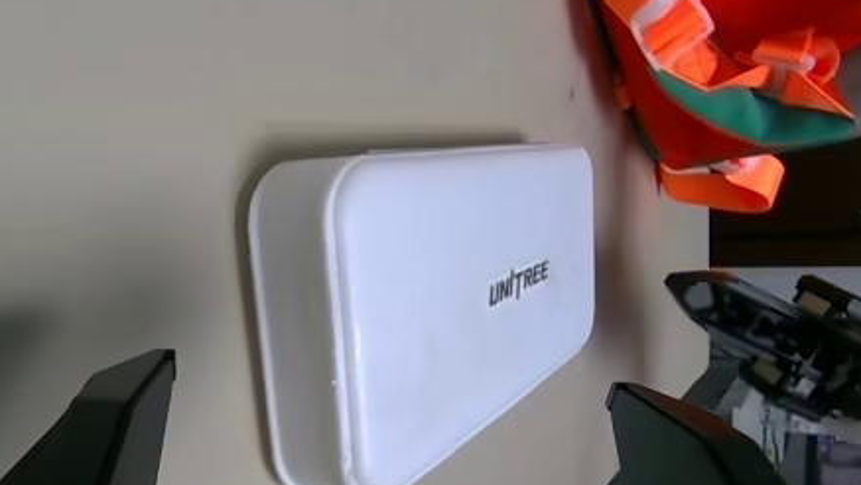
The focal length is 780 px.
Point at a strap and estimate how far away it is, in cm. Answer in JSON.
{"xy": [743, 186], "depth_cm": 48.0}
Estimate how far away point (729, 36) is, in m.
0.399
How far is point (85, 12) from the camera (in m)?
0.155
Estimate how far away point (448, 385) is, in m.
0.229
